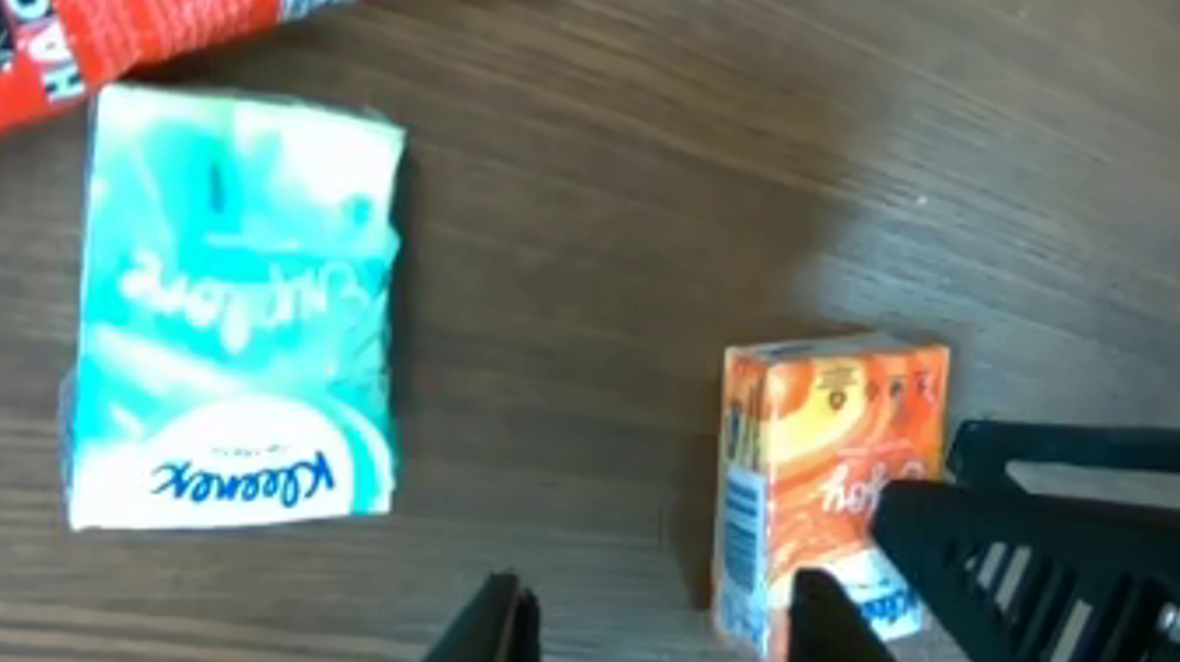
[request] gripper aperture needed for the Kleenex pack? (Unit: mm)
[reply] 49 mm.
[request] From end to end, how long is the Kleenex pack? (Unit: mm)
[reply] 72 mm.
[request] Taking depth into account, what's the distance between the packet at pixel 838,404 and the Kleenex pack at pixel 229,387? (Unit: mm)
[reply] 136 mm.
[request] How far from the camera would you say the Kleenex pack is? (Unit: mm)
[reply] 187 mm.
